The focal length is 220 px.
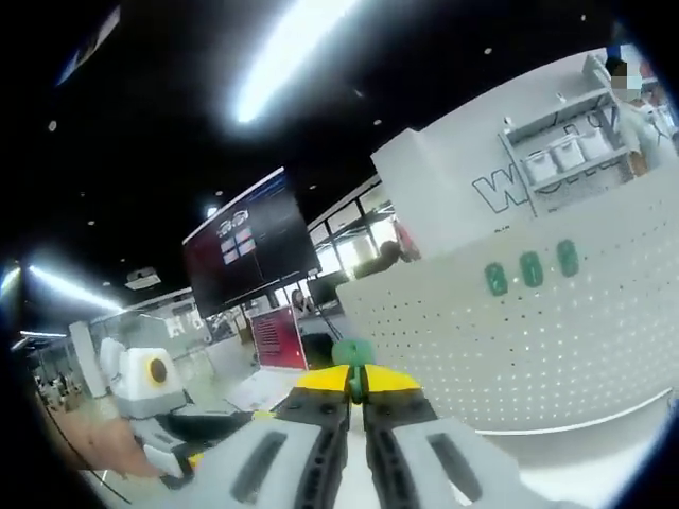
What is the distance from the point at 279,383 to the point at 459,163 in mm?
2817

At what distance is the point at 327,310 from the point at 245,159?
2.166 meters

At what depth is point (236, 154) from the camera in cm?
207.0

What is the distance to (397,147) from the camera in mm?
2740

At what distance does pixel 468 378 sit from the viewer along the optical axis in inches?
11.76

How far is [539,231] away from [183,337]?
20.232ft

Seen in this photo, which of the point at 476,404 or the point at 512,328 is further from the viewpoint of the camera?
the point at 476,404

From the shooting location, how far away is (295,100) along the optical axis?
5.540ft

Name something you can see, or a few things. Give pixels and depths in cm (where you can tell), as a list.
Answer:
- plate (530, 339): 22.0 cm
- hook assembly (353, 354)

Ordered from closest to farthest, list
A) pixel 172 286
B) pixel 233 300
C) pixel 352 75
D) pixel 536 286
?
pixel 536 286 → pixel 233 300 → pixel 352 75 → pixel 172 286

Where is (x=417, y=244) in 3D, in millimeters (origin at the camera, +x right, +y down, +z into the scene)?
(839, -211, 2863)

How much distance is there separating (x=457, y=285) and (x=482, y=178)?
2.600 metres

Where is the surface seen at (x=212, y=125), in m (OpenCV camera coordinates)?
(-1.303, -1.250, 1.494)

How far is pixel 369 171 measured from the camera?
3659mm

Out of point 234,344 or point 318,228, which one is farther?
point 318,228

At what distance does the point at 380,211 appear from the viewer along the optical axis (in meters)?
4.026

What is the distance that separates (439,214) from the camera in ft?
8.568

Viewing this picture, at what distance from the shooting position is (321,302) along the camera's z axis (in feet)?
9.470
